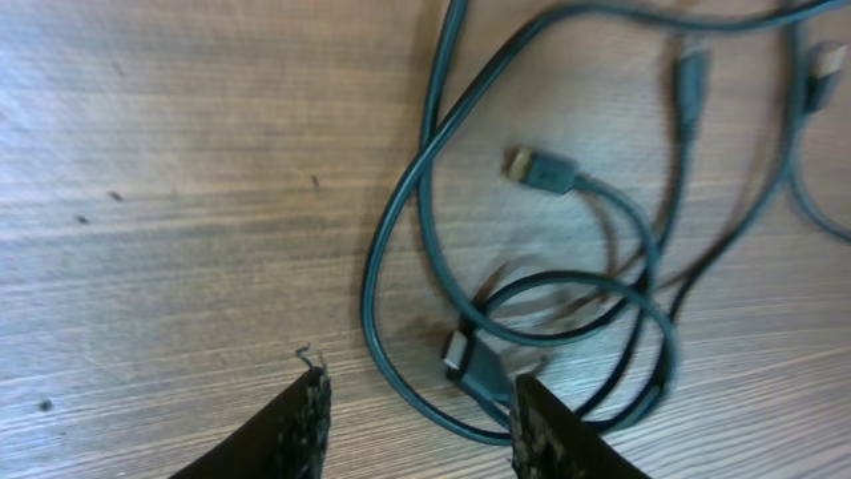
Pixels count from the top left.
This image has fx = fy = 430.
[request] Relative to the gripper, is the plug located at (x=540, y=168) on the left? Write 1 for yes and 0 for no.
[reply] 0
